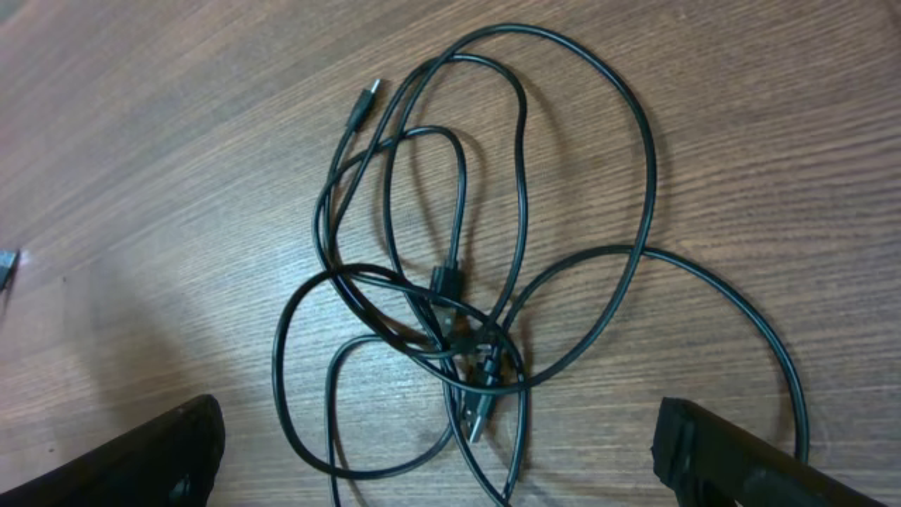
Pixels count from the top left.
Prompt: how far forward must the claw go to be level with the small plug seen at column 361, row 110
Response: approx. 164 mm

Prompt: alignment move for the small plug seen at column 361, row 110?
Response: left by 43 mm, up by 41 mm

